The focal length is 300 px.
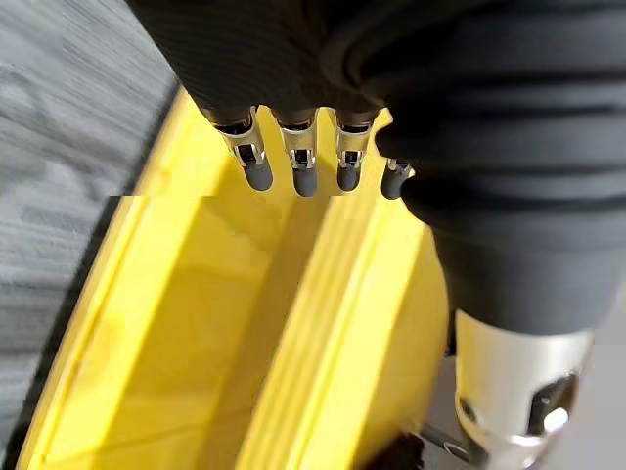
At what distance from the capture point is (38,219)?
0.397 m

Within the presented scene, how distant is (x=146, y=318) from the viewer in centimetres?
38.3

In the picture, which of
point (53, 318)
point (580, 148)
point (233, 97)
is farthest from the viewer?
point (53, 318)

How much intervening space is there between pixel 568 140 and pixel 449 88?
0.018 meters

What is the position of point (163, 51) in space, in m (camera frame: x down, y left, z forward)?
(-0.048, 0.037, 0.073)

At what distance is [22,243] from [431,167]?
0.519 m

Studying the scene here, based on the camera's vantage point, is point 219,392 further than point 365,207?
Yes

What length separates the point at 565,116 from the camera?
0.041 meters

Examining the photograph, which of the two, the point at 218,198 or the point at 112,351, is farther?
the point at 218,198

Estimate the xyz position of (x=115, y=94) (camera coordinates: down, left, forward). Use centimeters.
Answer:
(-22.9, 29.5, 44.4)

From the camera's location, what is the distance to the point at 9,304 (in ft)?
1.267

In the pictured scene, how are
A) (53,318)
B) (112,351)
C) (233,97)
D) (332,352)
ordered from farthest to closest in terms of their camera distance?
(53,318), (112,351), (332,352), (233,97)

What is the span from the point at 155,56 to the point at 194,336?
0.432 m

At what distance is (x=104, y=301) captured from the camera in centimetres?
34.2

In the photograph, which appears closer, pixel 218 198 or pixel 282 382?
pixel 282 382

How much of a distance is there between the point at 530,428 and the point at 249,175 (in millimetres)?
143

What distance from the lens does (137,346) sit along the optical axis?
38.0 centimetres

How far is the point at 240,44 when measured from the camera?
65 mm

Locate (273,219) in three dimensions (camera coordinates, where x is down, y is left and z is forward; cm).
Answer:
(-5.7, 8.1, 53.5)

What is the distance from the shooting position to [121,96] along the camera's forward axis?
1.480ft

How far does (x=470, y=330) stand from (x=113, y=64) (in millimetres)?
572

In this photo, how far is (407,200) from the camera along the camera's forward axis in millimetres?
63
